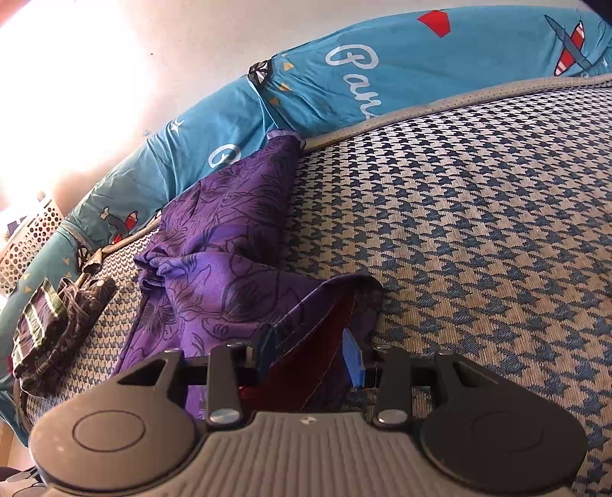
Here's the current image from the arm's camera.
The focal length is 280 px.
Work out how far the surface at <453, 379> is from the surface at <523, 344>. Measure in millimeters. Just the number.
112

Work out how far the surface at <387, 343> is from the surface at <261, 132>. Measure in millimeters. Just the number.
431

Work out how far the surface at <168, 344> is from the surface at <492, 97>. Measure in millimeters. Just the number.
578

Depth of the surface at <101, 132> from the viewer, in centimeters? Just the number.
55.9

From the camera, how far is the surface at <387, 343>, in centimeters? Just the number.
18.6

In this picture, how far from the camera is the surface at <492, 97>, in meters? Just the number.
0.328

